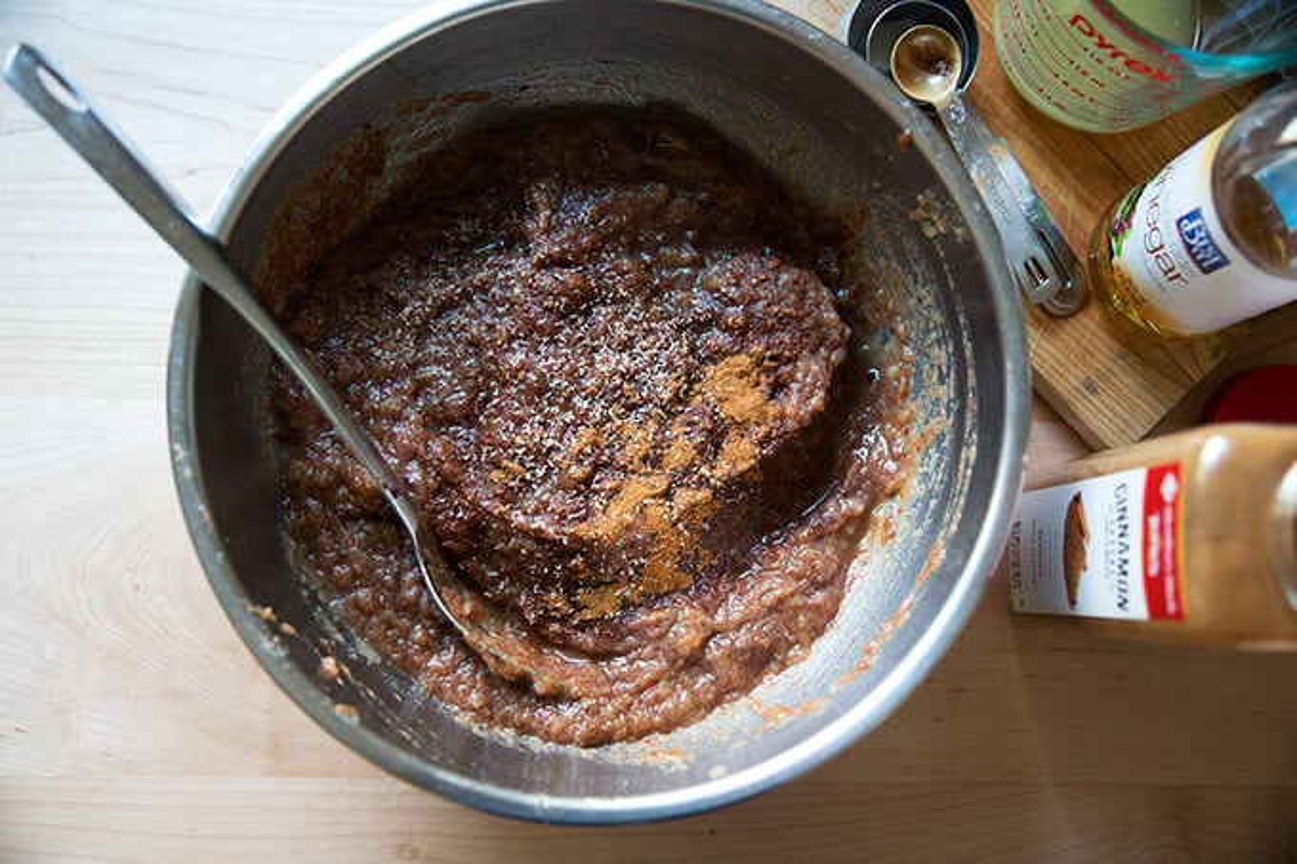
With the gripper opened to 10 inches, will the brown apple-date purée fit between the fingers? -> Yes
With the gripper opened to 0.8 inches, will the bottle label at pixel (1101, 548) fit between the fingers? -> No
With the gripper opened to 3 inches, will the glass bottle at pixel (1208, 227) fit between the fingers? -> Yes
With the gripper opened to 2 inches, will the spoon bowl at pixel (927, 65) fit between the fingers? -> Yes
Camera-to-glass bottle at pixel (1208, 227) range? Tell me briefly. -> Close to 12.0 inches.
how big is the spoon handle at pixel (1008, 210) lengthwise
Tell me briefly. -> Somewhere around 2.9 inches.
